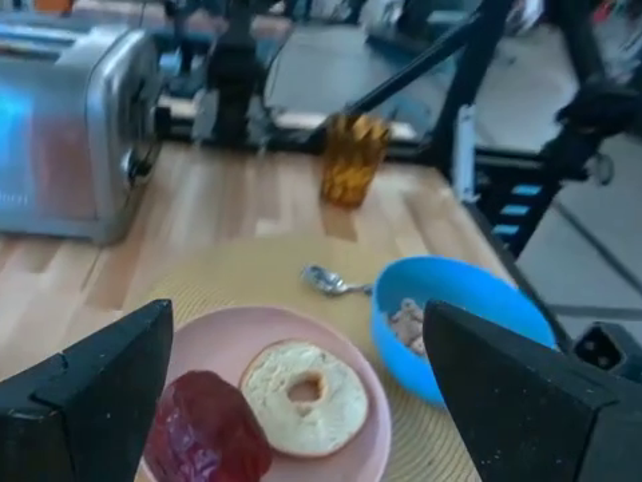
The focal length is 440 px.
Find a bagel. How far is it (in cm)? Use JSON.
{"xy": [310, 422], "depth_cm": 32.6}
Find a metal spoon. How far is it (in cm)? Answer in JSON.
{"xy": [320, 279], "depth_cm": 48.3}
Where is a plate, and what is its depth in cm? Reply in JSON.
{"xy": [218, 342], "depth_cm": 39.4}
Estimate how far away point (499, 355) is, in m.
0.077
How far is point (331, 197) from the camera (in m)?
0.632
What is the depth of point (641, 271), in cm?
217.3
